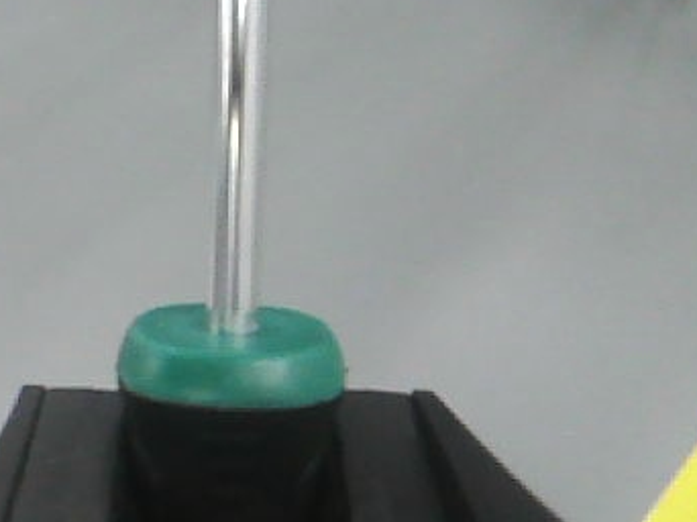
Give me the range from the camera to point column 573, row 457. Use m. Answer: 1.4 m
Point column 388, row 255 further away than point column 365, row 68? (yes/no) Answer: No
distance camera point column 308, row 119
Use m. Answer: 1.8 m
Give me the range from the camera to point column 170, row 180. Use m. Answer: 1.7 m
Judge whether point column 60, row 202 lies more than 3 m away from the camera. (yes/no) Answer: No
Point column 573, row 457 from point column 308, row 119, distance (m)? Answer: 0.7 m
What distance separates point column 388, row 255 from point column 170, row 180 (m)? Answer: 0.4 m
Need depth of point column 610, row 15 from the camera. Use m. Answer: 2.0 m
